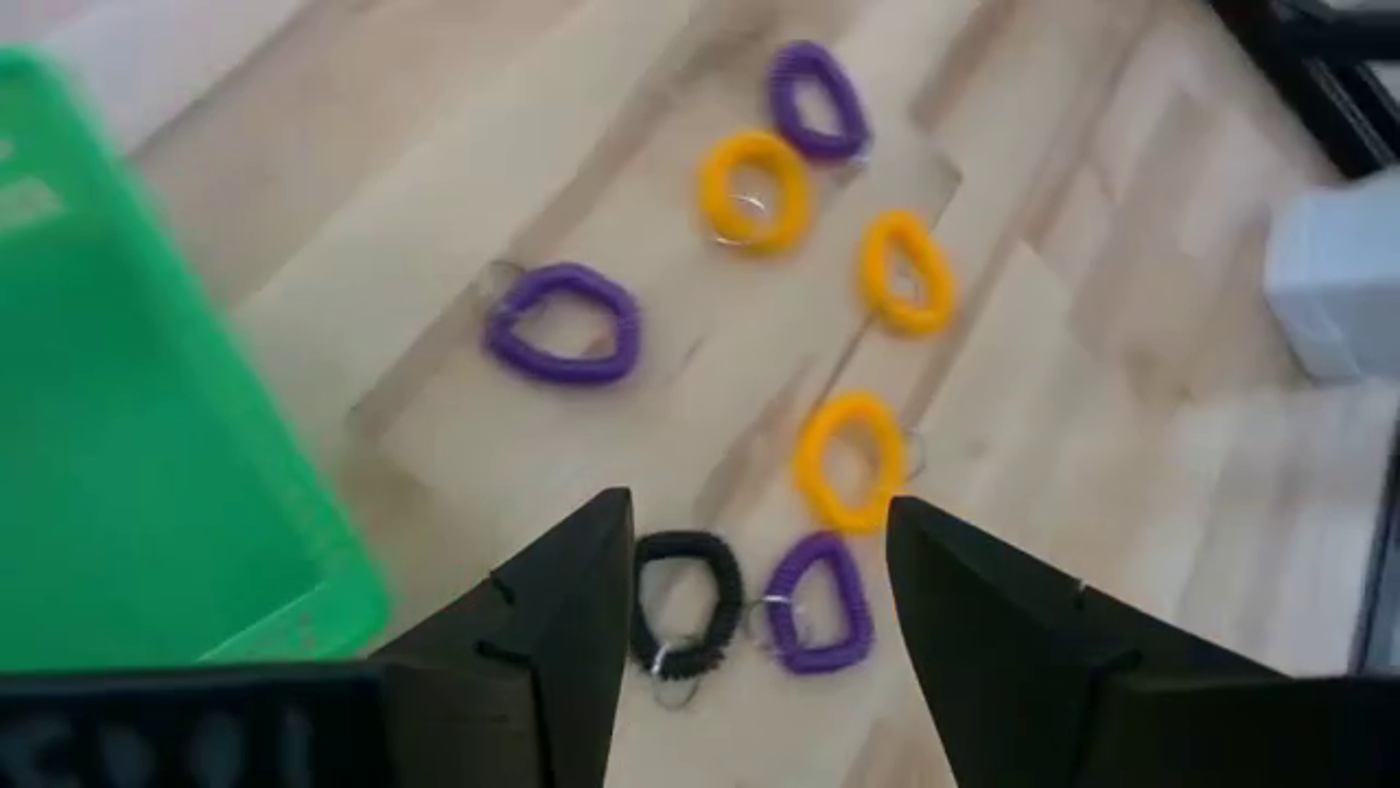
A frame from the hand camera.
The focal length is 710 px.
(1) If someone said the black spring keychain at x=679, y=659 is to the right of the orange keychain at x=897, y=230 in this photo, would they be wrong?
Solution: Yes.
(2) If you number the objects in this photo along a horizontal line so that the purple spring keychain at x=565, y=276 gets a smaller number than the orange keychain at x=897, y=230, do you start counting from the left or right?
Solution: Left.
